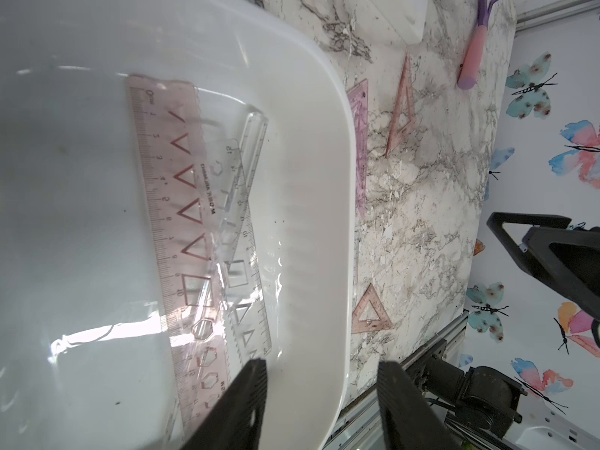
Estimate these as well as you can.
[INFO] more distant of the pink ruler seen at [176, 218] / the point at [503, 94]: the point at [503, 94]
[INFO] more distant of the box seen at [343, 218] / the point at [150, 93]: the box seen at [343, 218]
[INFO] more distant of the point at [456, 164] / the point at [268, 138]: the point at [456, 164]
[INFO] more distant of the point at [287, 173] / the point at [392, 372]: the point at [287, 173]
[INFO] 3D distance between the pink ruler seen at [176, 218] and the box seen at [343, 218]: 0.10 meters
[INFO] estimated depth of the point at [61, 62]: 0.11 meters
